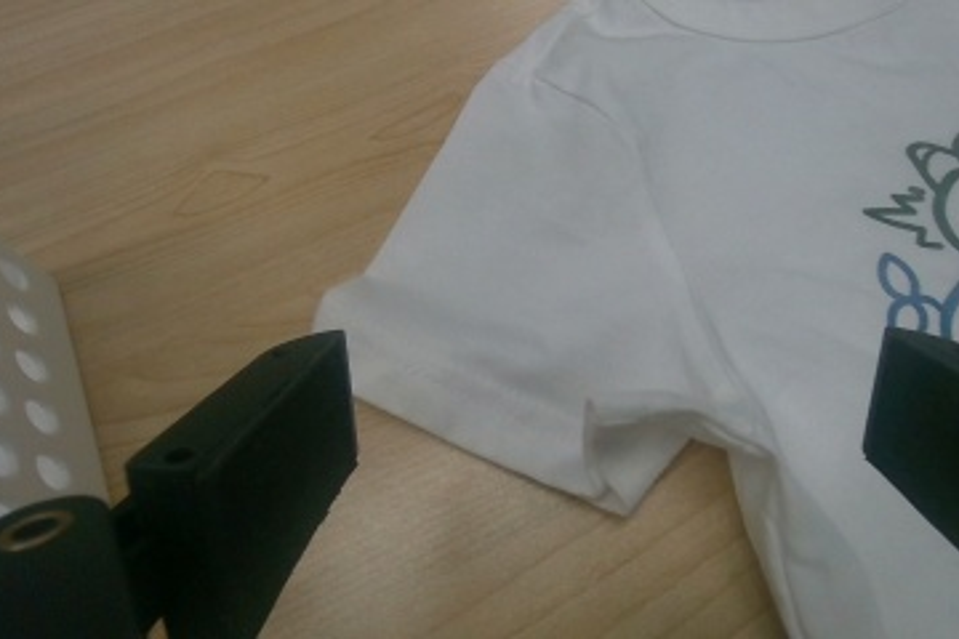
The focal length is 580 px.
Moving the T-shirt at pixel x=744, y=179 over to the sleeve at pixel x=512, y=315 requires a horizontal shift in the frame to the left.
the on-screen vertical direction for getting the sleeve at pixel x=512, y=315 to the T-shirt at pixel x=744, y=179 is up
